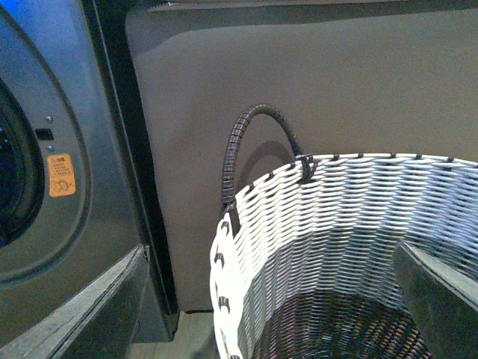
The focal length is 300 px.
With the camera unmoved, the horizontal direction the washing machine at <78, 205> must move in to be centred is right.
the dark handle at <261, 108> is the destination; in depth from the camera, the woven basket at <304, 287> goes closer
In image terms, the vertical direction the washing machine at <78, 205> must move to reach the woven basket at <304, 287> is down.
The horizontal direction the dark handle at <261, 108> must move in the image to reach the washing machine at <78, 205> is left.
